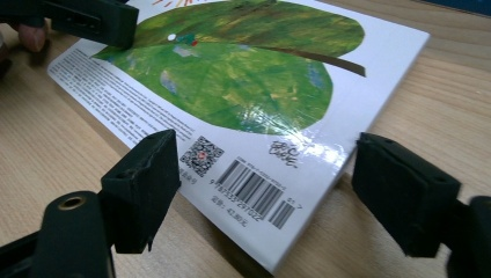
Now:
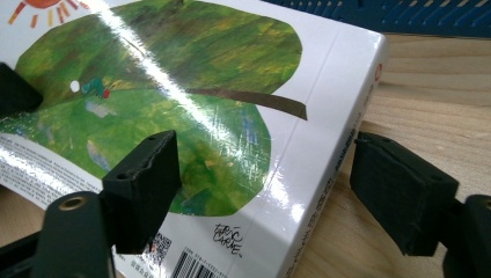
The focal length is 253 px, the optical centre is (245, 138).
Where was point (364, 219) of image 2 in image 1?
hidden
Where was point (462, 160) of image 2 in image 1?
[476, 112]
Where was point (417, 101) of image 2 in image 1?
[440, 61]
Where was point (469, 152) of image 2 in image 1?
[482, 106]
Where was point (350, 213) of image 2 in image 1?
hidden
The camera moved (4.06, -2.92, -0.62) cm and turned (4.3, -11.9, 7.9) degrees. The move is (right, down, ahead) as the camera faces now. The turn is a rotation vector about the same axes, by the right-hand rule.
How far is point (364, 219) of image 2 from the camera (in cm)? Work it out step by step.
Same point in image 1: hidden, so can't triangulate
Depth by eye: about 10.2 cm
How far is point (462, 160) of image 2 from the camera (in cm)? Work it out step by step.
Same point in image 1: (476, 112)
Lens distortion: small
Corrected for the turn = (476, 112) rotated by (-4.3, 11.9, -7.9) degrees = (586, 83)
Shift in x = 586 - 462 = 124 px
Pixels from centre = 586 - 245 = 341 px
Depth = (focal length * move right - pixels from centre * move ahead) / shift = (253 * 4.06 - 341 * (-0.62)) / 124 = (1027.18 - (-211.42)) / 124 = 1238.6 / 124 = 10.0 cm
